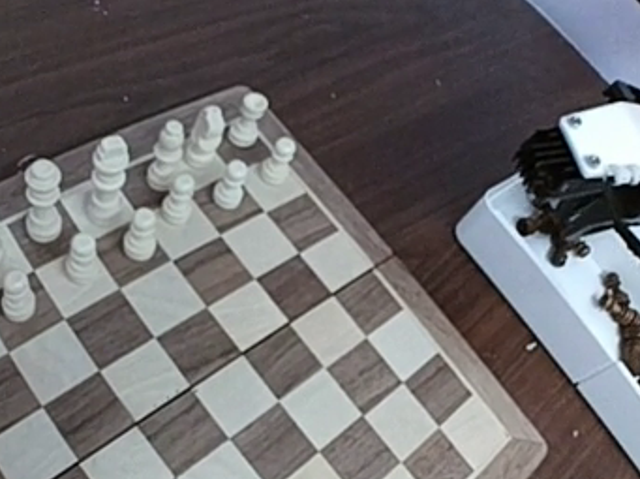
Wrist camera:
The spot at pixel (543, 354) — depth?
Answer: roughly 39.3 cm
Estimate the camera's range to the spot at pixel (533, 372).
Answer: roughly 38.2 cm
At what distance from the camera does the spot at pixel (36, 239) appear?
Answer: roughly 28.6 cm
